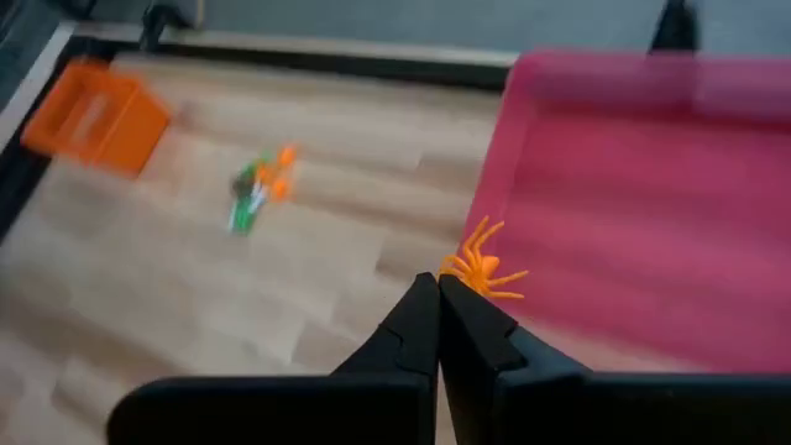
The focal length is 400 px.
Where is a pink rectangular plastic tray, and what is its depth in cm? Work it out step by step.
Pixel: (635, 184)
Endpoints: (627, 340), (632, 55)
Size in pixels = √((632 - 627)² + (340 - 55)²) = 285 px
Real size ≈ 18.8 cm
Depth = focal length · real size / size in pixels = 400 · 18.8 / 285 = 26.4 cm
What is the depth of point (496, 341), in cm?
6.7
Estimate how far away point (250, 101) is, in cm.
45.2
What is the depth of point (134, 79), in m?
0.442
